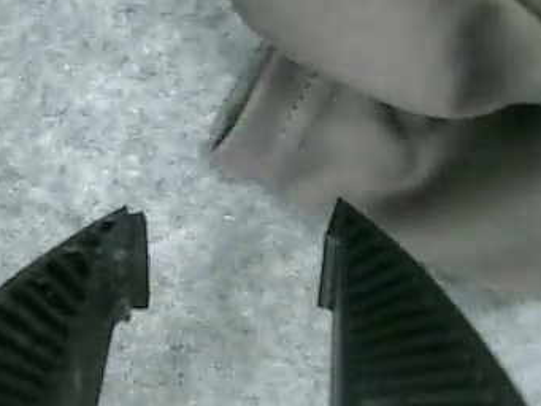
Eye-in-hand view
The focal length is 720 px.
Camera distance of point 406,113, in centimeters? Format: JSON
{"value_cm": 17.1}

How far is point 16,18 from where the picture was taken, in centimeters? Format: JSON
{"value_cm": 13.9}

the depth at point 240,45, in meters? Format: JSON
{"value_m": 0.153}

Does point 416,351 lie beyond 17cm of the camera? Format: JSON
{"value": false}

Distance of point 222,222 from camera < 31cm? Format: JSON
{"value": true}

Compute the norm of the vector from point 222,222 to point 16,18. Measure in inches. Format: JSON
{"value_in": 2.7}

